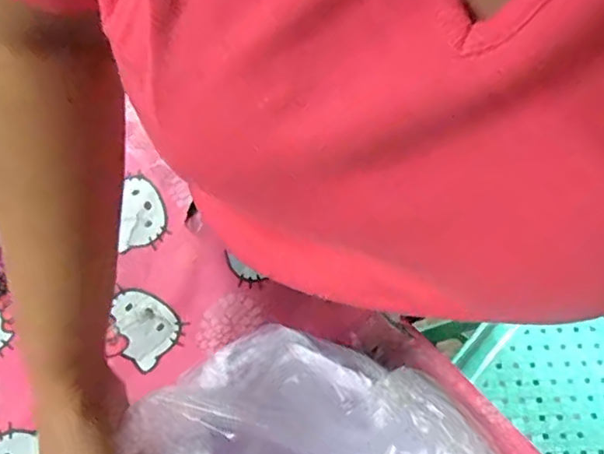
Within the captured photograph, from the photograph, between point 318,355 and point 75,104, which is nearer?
point 75,104

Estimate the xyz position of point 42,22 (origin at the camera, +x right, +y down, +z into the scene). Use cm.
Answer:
(-13.5, -10.5, 31.0)

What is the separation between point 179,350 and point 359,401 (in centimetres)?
19.4

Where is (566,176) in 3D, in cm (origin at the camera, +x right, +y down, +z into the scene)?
(9.3, -1.7, 22.2)

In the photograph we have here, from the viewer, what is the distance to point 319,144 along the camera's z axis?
22.5cm

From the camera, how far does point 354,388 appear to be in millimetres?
472

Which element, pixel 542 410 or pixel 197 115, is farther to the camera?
pixel 542 410

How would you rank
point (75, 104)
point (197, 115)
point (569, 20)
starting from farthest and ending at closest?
1. point (75, 104)
2. point (197, 115)
3. point (569, 20)

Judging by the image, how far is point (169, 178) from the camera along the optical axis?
0.636 meters

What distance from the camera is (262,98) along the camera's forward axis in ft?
0.726

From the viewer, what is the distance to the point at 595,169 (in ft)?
0.714

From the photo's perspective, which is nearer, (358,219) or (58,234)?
(358,219)

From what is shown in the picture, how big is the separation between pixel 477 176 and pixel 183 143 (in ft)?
0.380

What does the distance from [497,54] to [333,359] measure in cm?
32.3

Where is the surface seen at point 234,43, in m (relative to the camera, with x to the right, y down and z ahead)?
(-0.024, -0.063, 0.214)

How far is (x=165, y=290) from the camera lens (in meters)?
0.591

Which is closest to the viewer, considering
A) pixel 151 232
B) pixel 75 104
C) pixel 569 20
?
pixel 569 20

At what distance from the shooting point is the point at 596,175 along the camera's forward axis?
0.219 m

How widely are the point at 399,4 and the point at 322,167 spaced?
6.3cm

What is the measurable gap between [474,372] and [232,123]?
1.947ft

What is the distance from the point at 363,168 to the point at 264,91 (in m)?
0.046

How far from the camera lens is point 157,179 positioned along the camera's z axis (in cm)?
63.3

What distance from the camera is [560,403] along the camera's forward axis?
71.7 cm
